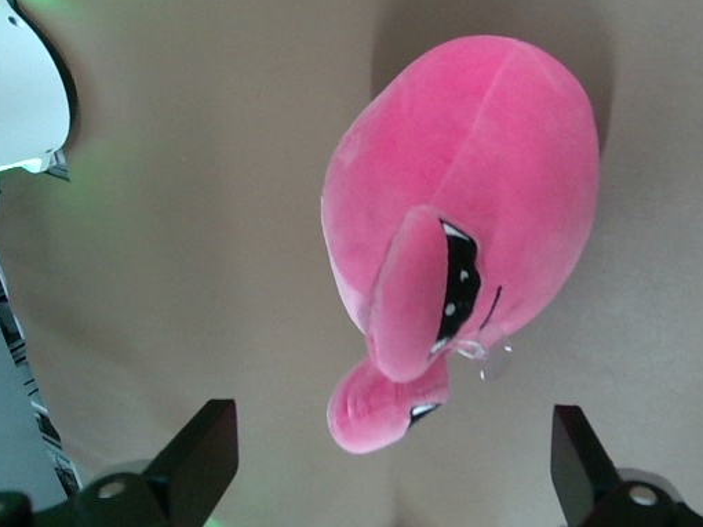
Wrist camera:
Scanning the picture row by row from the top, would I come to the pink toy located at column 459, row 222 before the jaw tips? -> yes
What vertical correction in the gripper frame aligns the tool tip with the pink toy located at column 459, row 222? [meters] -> up: 0.062
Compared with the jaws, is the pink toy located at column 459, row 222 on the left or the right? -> right
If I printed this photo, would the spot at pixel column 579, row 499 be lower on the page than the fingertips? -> yes
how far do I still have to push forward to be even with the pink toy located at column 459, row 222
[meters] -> 0.062
